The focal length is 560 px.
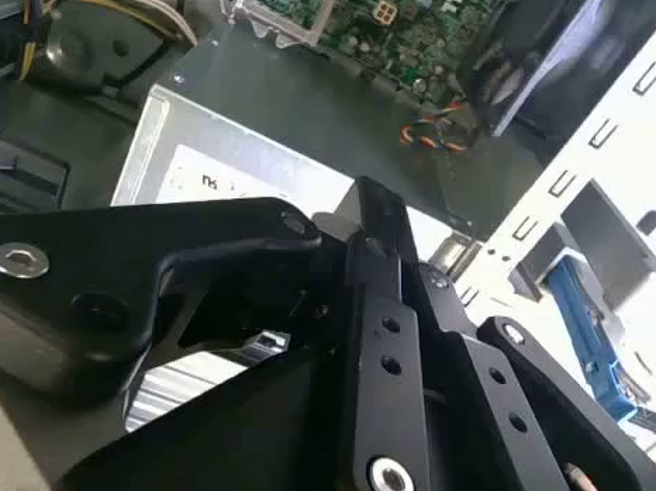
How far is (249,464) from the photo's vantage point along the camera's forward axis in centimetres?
6.6

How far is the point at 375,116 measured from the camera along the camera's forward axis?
0.980ft

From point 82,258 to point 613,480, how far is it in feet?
0.285

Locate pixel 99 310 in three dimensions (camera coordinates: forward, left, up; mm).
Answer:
(72, 29, -8)

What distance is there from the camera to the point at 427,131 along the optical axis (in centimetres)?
29.7

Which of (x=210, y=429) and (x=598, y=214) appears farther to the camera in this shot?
(x=598, y=214)

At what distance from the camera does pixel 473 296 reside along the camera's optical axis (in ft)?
0.752

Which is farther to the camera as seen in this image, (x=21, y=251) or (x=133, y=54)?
(x=133, y=54)

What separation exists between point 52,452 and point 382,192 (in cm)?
10.6

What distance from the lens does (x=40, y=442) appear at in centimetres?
6.5

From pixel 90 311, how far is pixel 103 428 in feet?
0.047

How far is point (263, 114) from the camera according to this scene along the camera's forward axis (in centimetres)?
22.8

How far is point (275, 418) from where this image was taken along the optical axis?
2.91 inches

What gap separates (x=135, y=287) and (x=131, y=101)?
0.322 m

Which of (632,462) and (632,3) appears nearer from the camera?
(632,462)

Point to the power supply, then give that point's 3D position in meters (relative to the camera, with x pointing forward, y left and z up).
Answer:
(314, 86), at (0.285, 0.007, 0.082)

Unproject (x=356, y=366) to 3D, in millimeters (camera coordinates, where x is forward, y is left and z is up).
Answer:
(78, -4, -17)

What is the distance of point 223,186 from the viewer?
0.734ft
